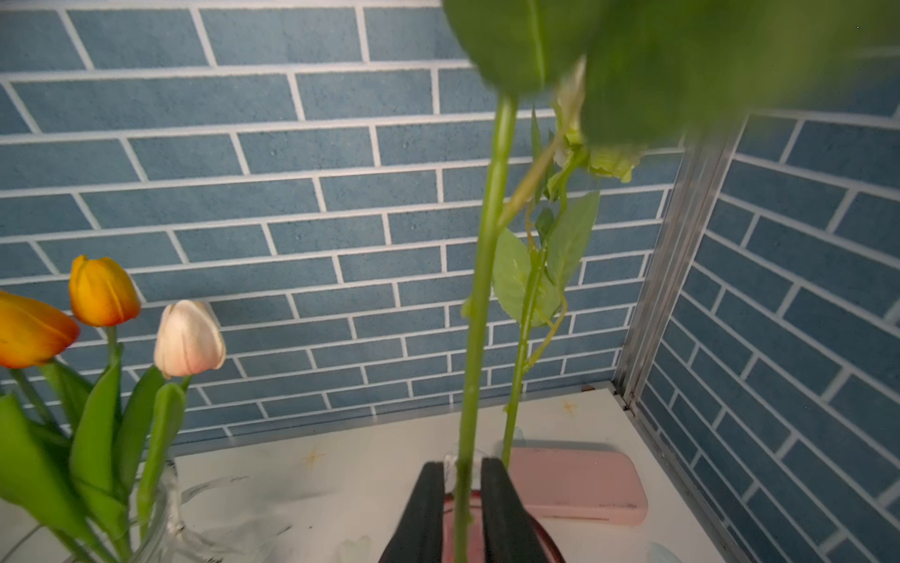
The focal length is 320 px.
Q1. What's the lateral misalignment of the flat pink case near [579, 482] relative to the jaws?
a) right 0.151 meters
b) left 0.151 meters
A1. a)

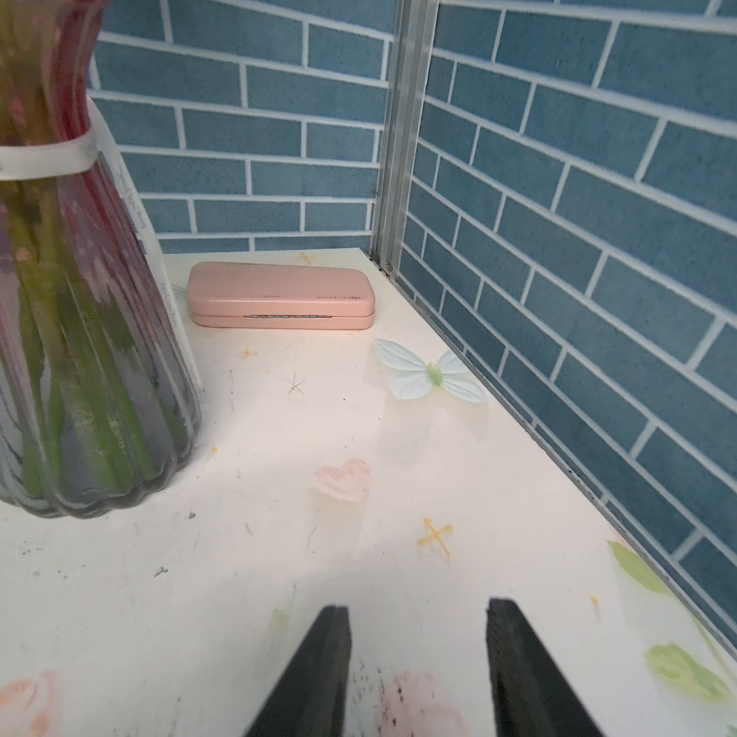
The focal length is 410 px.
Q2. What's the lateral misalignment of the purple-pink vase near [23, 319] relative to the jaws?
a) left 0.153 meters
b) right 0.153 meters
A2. a)

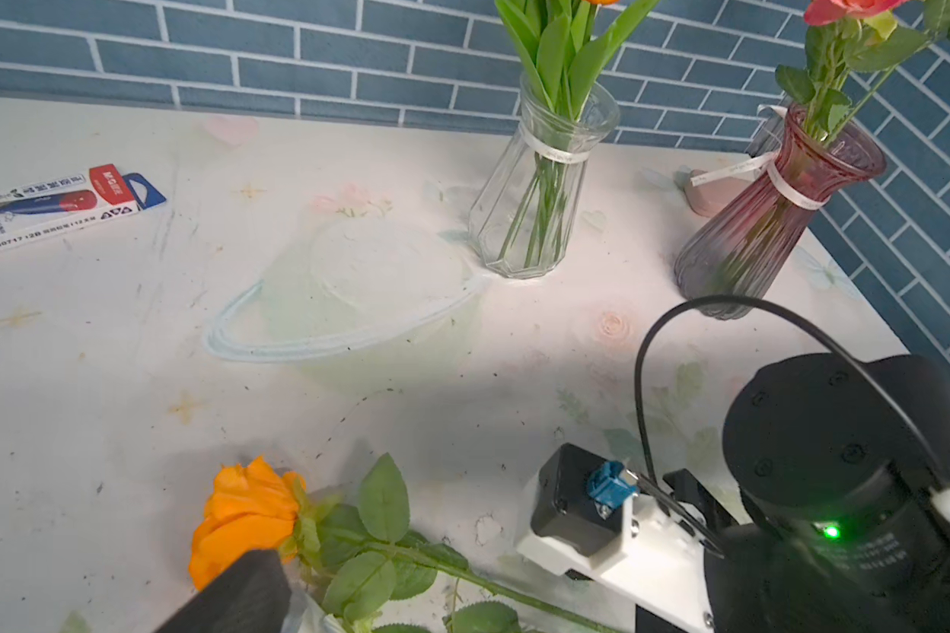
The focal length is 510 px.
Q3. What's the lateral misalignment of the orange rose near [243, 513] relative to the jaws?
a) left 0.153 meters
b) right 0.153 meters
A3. a)

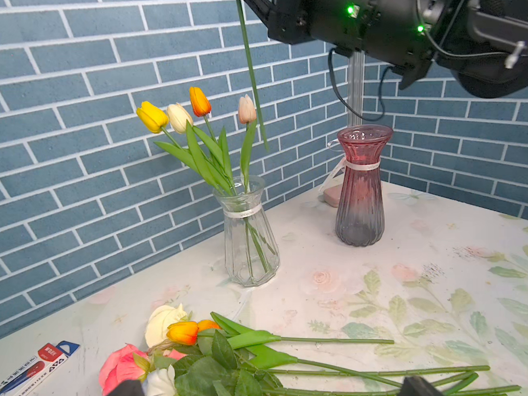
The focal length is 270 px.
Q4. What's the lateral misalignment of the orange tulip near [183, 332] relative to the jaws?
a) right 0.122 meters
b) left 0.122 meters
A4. b)

